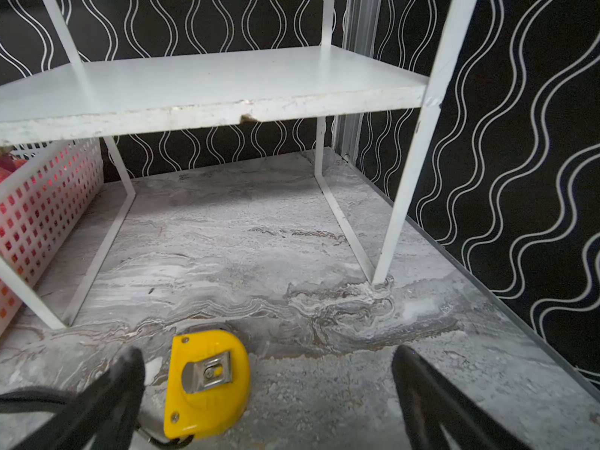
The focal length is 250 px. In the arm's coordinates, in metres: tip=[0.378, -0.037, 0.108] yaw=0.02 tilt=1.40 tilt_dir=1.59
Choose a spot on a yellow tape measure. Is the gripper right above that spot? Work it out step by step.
Yellow tape measure: at (207, 385)
Where the gripper would land: (274, 446)
Error right in the picture ≈ -0.042 m
Error up in the picture ≈ 0.024 m
Picture right, in the arm's axes = (cos(yaw), sin(yaw)) = (cos(0.02), sin(0.02)) = (1.000, 0.020)
Picture up, in the arm's axes = (-sin(yaw), cos(yaw)) = (-0.020, 1.000)
Move = error right * picture right + error up * picture up = -0.042 * (1.000, 0.020) + 0.024 * (-0.020, 1.000) = (-0.042, 0.023) m
Target = tip + move = (0.378, -0.037) + (-0.042, 0.023) = (0.336, -0.014) m
Distance to move = sqrt((-0.042)^2 + 0.023^2) = 0.048 m
Lined up (within 0.02 m)? 0.048 >= 0.02, so no
